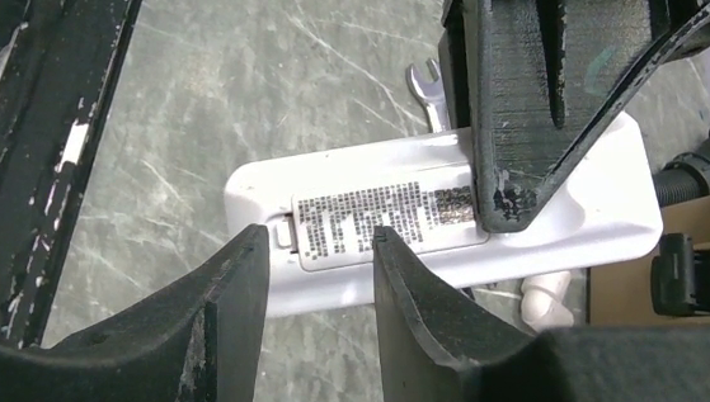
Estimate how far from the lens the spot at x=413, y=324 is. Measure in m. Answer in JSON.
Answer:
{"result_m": 0.083}
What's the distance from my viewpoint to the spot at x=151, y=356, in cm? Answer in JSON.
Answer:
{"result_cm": 6.5}
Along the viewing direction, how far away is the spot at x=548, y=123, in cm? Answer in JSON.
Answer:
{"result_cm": 15.8}
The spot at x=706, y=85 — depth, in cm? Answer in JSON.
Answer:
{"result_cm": 74.5}
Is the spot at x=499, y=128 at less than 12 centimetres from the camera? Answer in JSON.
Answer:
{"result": false}
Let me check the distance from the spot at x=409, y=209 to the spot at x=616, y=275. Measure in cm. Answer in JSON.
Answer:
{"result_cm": 43.6}
